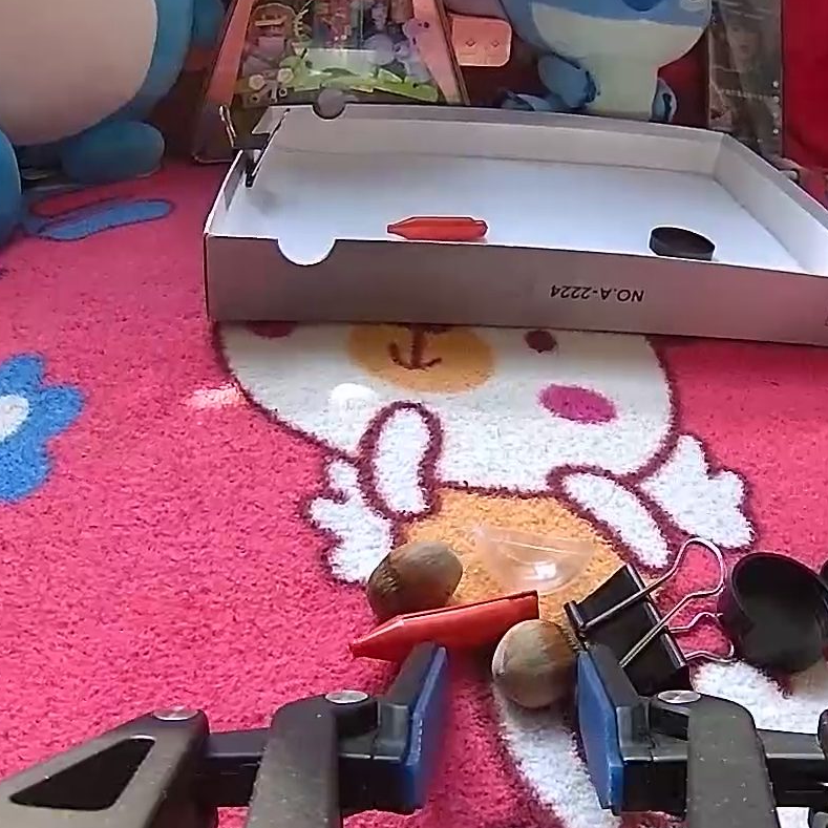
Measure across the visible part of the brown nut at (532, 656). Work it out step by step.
True size ≈ 2.0 cm
Edges: (527, 708), (537, 620)
Apparent size = √((537 - 527)² + (708 - 620)²) = 89 px
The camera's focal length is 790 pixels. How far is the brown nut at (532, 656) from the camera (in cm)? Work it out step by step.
Distance from the camera = focal length × true size / apparent size = 790 × 2.0 / 89 = 17.8 cm
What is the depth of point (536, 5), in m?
0.44
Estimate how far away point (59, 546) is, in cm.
18.7
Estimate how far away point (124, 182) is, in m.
0.40
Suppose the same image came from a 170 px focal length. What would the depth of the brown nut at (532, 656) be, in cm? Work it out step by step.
Distance from the camera = focal length × true size / apparent size = 170 × 2.0 / 89 = 3.8 cm
